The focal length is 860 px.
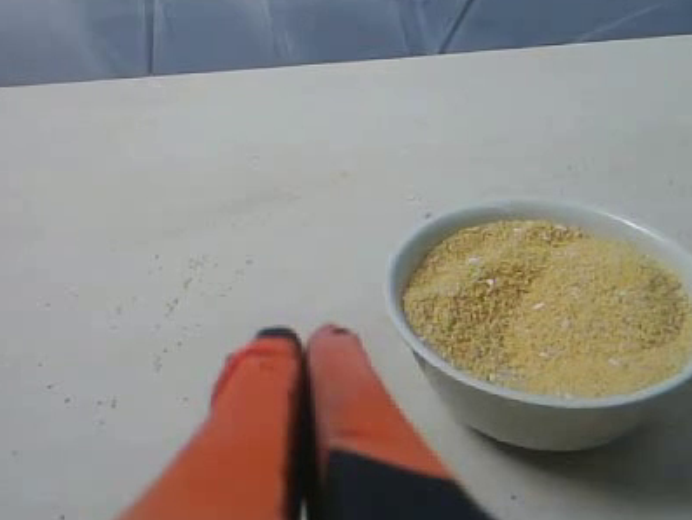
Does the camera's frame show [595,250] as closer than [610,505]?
No

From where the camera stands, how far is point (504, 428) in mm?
326

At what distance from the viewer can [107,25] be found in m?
0.770

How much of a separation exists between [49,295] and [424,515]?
0.413 metres

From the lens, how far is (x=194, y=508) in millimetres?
76

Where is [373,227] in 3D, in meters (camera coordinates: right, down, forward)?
(0.016, -0.018, 0.488)

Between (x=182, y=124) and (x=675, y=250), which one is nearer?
(x=675, y=250)

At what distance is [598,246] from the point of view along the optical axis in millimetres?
382

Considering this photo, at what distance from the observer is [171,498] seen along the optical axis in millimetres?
77

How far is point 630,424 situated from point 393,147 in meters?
0.284

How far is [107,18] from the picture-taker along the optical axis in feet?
2.512

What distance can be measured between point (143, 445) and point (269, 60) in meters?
0.506

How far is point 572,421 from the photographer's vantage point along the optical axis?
309 mm

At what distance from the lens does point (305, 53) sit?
799 millimetres

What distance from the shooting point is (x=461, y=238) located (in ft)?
1.280

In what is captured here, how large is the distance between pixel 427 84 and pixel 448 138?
8.7 centimetres

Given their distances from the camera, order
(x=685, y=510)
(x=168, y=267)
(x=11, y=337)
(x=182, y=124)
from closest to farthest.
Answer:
(x=685, y=510) → (x=11, y=337) → (x=168, y=267) → (x=182, y=124)

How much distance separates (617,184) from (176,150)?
28.3cm

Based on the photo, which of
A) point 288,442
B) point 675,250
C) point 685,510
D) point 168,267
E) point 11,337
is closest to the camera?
point 288,442

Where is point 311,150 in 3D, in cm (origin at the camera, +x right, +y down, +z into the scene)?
(-2.3, -7.2, 56.4)

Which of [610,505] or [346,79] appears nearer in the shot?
[610,505]

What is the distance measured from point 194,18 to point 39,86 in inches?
6.51

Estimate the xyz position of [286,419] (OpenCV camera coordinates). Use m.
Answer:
(-0.006, 0.017, 0.092)
